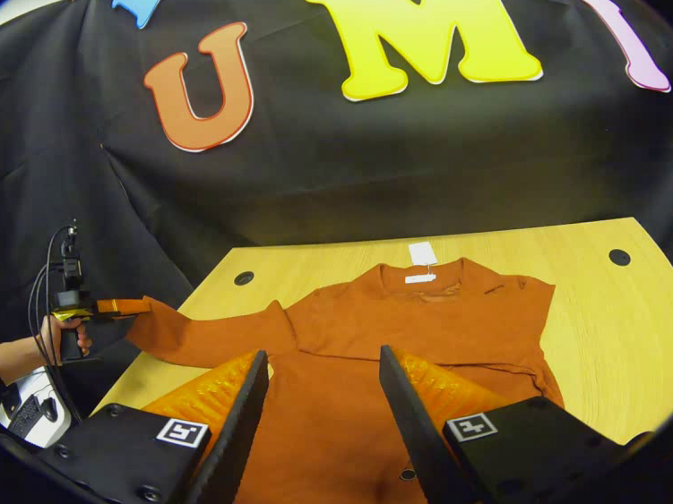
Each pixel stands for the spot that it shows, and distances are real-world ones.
Query: I'd like to know the distance between pixel (x=519, y=90) and pixel (x=189, y=419). Answer in a sentence.
Result: From pixel (x=519, y=90) to pixel (x=189, y=419) it is 0.604 meters.
Query: is pixel (x=519, y=90) more distant from the lens than pixel (x=120, y=244)
Reply YES or NO.
Result: NO
Query: which one is more distant pixel (x=244, y=285) or pixel (x=189, y=419)
Answer in a sentence.
Result: Comparing how far pixel (x=244, y=285) and pixel (x=189, y=419) are from the camera, the farther is pixel (x=244, y=285).
Query: What's the z-distance of pixel (x=341, y=334) from the camera? Answer in a sentence.
Result: Pixel (x=341, y=334) is at a depth of 0.460 meters.
Query: pixel (x=211, y=405) vs pixel (x=514, y=209), which is further away
Answer in a sentence.
Result: In terms of distance to the camera, between pixel (x=211, y=405) and pixel (x=514, y=209) the larger belongs to pixel (x=514, y=209).
Query: What is the true 3D distance from pixel (x=244, y=285) to pixel (x=211, y=405)? Answer in a sentence.
Result: Pixel (x=244, y=285) and pixel (x=211, y=405) sit about 0.593 meters from each other.
